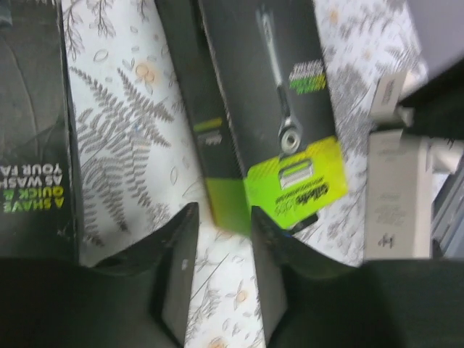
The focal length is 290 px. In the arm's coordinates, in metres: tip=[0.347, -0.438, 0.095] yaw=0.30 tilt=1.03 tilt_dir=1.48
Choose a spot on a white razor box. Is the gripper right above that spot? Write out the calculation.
White razor box: pixel (399, 209)
Where the gripper would land: (172, 203)
Gap right in the image ≈ 0.237 m
Gap up in the image ≈ -0.011 m
Image right, in the arm's axes = (cos(yaw), sin(yaw)) = (cos(0.30), sin(0.30)) = (0.955, 0.296)
Image up, in the arm's axes = (-sin(yaw), cos(yaw)) = (-0.296, 0.955)
Move = gap right × image right + gap up × image up = 0.237 × (0.955, 0.296) + (-0.011) × (-0.296, 0.955) = (0.230, 0.060) m
New position = tip + move = (0.347, -0.438) + (0.230, 0.060) = (0.577, -0.378) m
Length of the move = √(0.230² + 0.060²) = 0.238 m
Lined up (within 0.02 m)? 0.238 ≥ 0.02, so no
